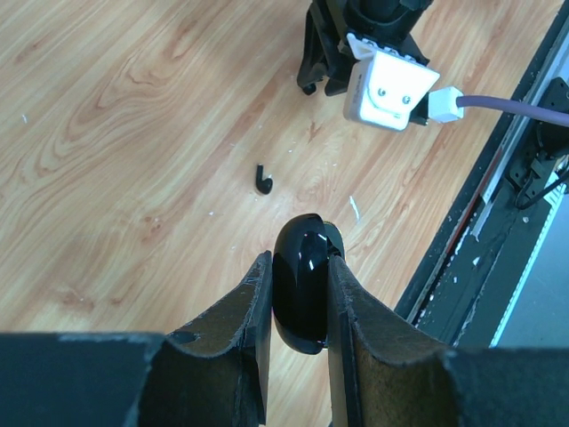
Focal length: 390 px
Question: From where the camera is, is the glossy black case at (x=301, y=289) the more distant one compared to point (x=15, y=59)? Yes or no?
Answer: no

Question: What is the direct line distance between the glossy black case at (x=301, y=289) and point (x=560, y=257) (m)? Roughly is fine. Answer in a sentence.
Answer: A straight line from the glossy black case at (x=301, y=289) to point (x=560, y=257) would be 0.58 m long.

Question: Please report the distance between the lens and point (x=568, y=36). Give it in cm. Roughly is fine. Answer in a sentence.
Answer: Point (x=568, y=36) has a depth from the camera of 59 cm.

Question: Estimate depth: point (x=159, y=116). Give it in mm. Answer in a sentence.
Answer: In camera coordinates, point (x=159, y=116) has a depth of 373 mm.

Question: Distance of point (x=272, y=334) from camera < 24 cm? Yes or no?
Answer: no

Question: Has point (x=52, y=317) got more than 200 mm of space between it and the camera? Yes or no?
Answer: yes

